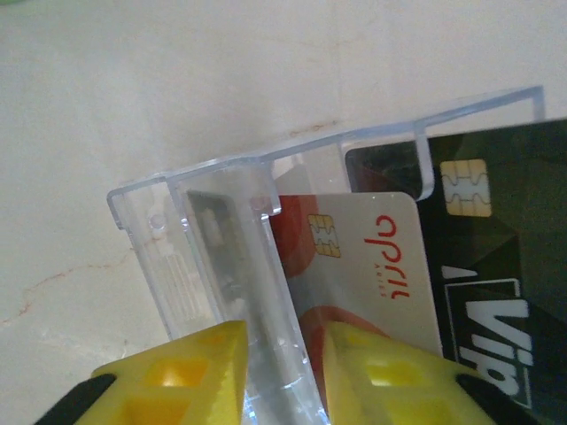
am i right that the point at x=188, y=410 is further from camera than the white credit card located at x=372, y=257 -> no
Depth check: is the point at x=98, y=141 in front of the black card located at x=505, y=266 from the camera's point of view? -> no
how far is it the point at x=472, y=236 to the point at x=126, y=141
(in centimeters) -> approximately 12.8 centimeters
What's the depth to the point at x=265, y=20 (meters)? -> approximately 0.139 meters
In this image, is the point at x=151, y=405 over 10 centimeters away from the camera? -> no
